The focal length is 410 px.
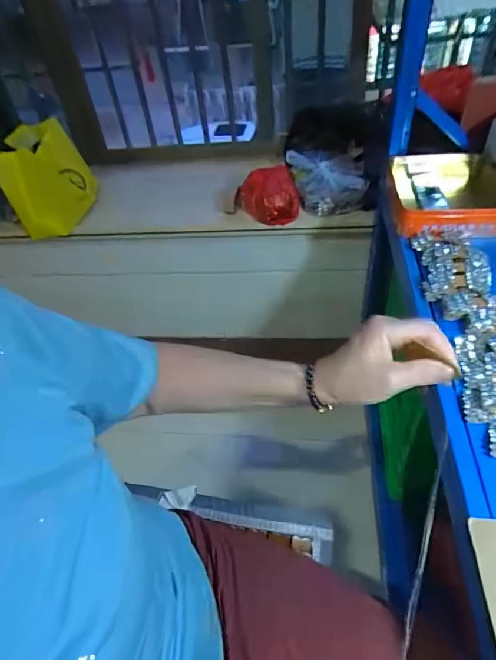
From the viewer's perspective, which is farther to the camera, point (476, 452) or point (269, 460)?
point (269, 460)

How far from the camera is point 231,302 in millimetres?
1481

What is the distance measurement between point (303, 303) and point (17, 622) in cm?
130.6

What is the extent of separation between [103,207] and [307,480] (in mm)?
1299

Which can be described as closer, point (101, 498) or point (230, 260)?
point (101, 498)

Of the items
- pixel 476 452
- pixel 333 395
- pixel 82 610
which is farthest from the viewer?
pixel 476 452

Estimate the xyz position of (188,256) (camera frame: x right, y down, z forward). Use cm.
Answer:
(-19.1, -23.6, 132.9)

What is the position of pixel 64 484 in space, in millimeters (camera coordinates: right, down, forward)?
(-105, 88, 235)

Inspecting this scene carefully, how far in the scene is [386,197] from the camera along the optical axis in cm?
105.5

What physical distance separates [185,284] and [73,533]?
1.231 meters

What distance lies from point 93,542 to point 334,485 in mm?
973

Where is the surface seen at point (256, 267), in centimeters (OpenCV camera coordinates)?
(2.8, -20.4, 135.4)

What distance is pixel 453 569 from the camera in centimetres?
61.0

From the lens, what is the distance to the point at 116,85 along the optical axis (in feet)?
5.525

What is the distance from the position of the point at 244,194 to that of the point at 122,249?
45.1 cm

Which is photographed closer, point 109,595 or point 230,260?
point 109,595

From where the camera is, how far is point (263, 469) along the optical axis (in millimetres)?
1175

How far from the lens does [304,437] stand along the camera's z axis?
1.212 meters

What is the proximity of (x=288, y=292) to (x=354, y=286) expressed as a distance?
0.720 ft

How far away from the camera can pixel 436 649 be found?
1.856 feet

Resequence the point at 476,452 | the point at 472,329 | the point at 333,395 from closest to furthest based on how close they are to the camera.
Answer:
the point at 333,395
the point at 476,452
the point at 472,329

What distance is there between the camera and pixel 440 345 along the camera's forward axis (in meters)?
0.331

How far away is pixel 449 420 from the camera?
0.476 meters
